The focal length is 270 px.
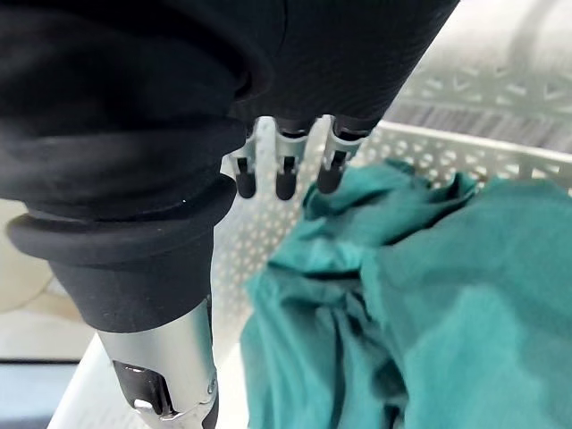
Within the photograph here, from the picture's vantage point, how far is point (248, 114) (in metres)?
0.09

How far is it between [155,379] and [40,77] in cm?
7.6

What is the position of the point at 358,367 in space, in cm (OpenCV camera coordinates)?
(4.7, 8.4, 15.8)

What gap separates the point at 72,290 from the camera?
0.201 ft

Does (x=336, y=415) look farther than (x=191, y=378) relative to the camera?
Yes

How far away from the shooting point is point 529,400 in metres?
0.12

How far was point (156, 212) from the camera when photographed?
0.06m

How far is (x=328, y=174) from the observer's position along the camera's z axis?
0.16 m

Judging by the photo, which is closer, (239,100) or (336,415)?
(239,100)

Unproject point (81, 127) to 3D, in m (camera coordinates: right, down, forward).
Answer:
(-0.031, -0.015, 0.042)

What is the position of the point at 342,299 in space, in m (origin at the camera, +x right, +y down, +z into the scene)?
(0.043, 0.051, 0.183)

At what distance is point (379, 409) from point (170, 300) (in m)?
0.14

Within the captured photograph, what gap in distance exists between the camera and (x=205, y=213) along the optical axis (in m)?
0.06

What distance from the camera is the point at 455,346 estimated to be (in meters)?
0.14

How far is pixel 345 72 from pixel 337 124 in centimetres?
4.9

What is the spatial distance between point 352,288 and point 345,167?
82mm

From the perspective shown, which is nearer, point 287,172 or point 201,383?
point 201,383

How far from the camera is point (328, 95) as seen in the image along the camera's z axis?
0.266 ft

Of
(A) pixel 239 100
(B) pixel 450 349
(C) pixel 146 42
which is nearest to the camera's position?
(C) pixel 146 42

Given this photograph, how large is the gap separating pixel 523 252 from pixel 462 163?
3.07 inches

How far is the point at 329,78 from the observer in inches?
2.92

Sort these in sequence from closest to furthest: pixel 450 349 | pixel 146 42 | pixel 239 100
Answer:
pixel 146 42 < pixel 239 100 < pixel 450 349

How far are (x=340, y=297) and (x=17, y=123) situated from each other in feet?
0.58
